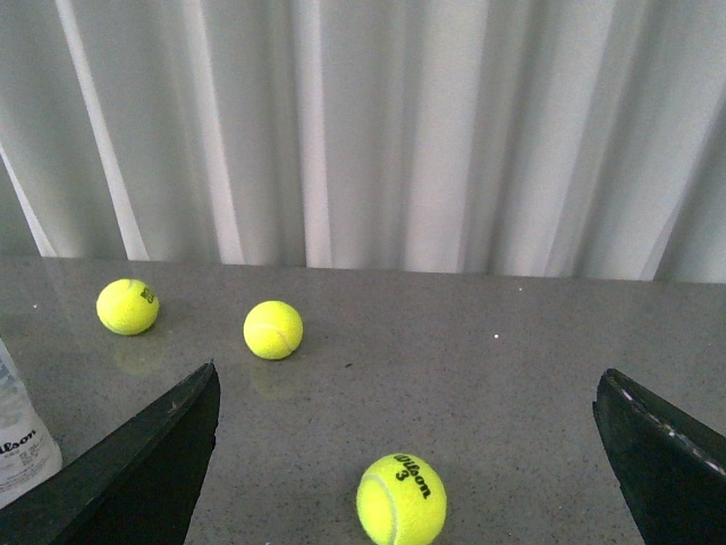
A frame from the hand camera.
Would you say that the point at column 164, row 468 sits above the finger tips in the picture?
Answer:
No.
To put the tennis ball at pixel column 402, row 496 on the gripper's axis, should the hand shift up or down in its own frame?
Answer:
Down.
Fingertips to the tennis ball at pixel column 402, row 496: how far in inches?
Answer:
9.9 inches.
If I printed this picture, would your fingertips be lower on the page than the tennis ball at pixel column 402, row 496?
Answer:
No.
